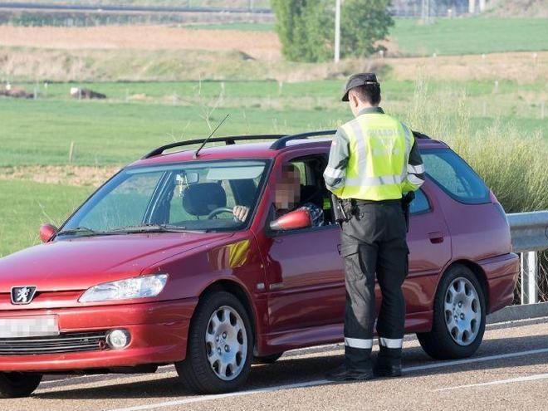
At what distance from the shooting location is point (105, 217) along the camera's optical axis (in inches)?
795

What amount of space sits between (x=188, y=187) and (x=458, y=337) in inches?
99.4

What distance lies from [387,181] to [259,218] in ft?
2.76

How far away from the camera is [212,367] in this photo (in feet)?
56.6

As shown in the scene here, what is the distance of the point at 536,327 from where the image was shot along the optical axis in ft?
79.2

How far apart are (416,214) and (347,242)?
2.14 meters

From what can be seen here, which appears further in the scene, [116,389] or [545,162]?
[545,162]

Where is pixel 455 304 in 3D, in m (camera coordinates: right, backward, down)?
(1.26, -20.99, 0.68)

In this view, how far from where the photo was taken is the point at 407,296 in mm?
20083

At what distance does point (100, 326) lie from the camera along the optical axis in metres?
16.6

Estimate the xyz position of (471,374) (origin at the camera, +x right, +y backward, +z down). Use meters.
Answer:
(1.22, -18.79, 1.05)

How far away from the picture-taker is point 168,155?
66.9 feet

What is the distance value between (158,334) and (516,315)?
379 inches

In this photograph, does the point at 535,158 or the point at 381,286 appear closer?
the point at 381,286

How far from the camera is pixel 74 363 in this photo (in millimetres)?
16729

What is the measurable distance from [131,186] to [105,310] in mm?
4541

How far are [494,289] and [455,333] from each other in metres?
0.96

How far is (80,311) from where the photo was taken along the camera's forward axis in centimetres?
1664

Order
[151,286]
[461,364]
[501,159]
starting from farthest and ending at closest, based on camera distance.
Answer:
[501,159] > [461,364] > [151,286]

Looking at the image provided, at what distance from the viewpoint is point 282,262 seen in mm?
18422

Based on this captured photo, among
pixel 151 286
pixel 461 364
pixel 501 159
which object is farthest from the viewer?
pixel 501 159

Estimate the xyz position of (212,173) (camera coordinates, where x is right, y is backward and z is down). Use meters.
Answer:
(-0.40, -19.37, -0.20)

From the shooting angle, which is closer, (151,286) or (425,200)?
(151,286)
